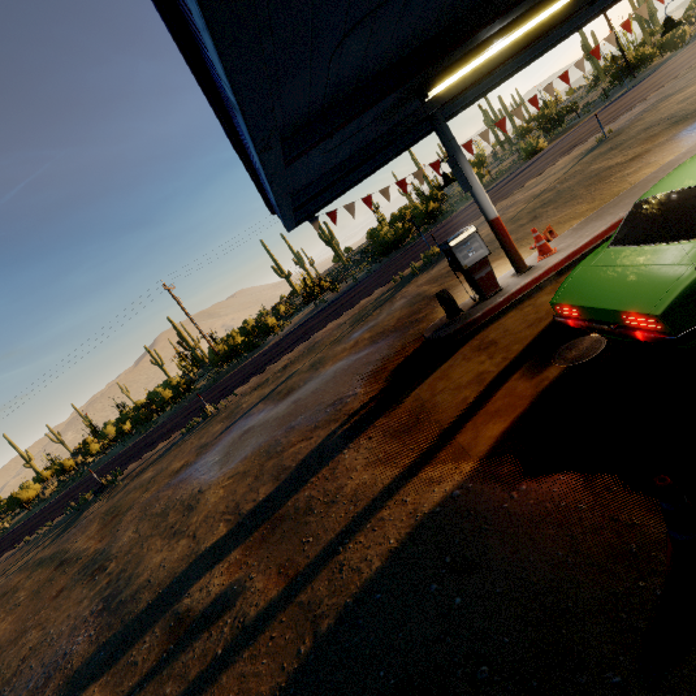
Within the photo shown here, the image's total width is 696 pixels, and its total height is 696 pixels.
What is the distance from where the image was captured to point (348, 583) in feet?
14.5

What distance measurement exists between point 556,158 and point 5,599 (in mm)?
28507

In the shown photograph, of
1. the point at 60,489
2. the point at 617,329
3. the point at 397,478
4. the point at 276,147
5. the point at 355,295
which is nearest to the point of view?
the point at 276,147

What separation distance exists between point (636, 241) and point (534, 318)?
2.85 m

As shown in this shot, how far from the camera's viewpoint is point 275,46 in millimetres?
2911

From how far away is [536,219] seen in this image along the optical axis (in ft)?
43.9

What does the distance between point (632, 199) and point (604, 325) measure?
6.53 m

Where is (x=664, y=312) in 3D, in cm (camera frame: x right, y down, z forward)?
(276, -31, 366)

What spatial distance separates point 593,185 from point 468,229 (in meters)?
6.87

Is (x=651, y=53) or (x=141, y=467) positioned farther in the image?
(x=651, y=53)

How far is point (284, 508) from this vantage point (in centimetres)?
681

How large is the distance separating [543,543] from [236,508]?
6.11 metres

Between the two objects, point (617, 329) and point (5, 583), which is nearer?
point (617, 329)

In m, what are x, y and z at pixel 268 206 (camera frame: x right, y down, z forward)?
(-1.81, -3.23, 9.43)

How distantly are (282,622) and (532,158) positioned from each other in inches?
1239

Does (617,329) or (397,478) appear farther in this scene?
(397,478)

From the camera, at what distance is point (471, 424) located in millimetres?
5629

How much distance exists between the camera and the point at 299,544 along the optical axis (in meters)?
5.65

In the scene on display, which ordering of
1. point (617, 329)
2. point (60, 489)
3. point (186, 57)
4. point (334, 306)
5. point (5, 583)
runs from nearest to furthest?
point (186, 57) → point (617, 329) → point (5, 583) → point (334, 306) → point (60, 489)

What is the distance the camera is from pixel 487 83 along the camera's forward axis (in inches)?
422

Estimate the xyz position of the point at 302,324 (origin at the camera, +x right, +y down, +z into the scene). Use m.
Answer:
(-2.99, -1.53, 27.16)

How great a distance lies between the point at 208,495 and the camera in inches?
380

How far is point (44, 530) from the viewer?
1964cm
